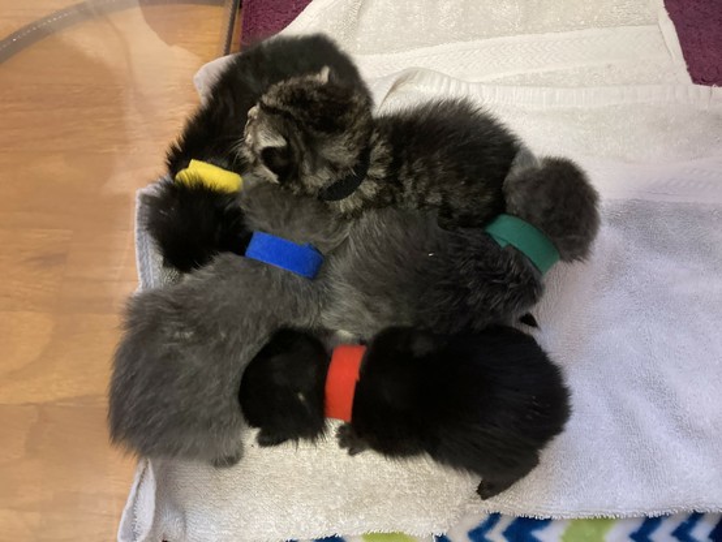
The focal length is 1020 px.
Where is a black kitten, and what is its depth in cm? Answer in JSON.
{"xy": [420, 398], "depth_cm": 42.8}
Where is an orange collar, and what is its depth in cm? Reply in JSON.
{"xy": [343, 381], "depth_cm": 44.2}
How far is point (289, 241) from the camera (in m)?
0.482
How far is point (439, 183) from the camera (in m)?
0.484
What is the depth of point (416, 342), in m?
0.443
